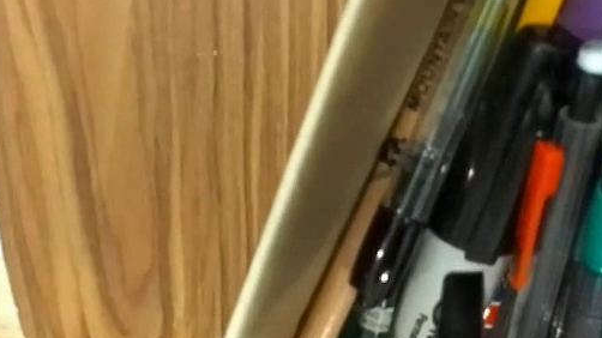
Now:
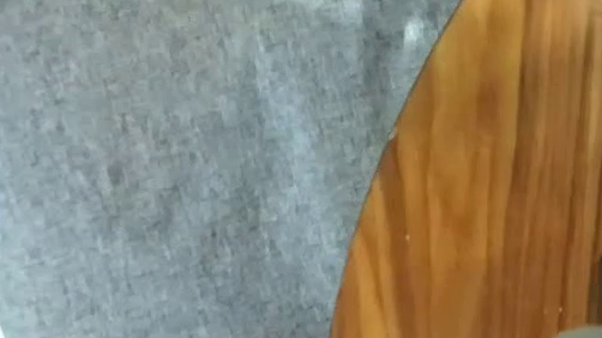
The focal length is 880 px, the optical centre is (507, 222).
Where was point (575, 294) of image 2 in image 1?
[228, 32]
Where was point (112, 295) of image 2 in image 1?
hidden
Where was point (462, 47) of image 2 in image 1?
out of view
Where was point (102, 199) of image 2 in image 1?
out of view
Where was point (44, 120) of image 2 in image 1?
out of view
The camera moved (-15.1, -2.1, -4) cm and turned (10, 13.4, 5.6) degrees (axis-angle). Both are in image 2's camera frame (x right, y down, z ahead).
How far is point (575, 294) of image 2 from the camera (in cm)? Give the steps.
Same point in image 1: (228, 32)
Lens distortion: small
With the camera's turn undone = (228, 32) rotated by (-10, -13.4, -5.6) degrees = (-25, 218)
Parallax in x = -25 - 575 = -600 px
Pixels from centre = -25 - 507 = -532 px
Depth = (focal length * move right - pixels from centre * move ahead) / parallax = (880 * (-15.1) - (-532) * (-4)) / (-600) = (-13288 - 2128) / (-600) = -15416 / (-600) = 25.7 cm
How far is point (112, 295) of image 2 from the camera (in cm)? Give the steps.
Same point in image 1: hidden, so can't triangulate
Estimated depth ≈ 71.4 cm
